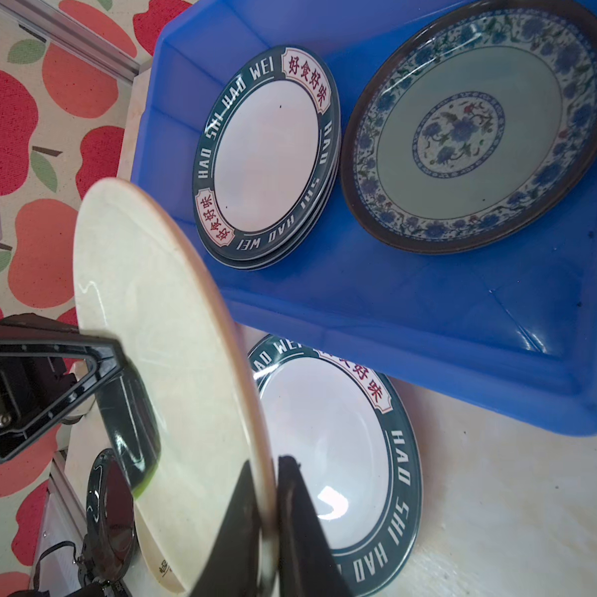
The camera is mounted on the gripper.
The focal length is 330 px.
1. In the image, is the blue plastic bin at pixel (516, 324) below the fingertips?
No.
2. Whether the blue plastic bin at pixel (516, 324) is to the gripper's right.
Yes
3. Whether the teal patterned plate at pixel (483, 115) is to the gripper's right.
Yes
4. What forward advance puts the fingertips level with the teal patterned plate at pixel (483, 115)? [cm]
Estimated 16.6cm.
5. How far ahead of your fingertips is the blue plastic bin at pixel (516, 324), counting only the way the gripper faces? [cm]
Close to 9.6cm.
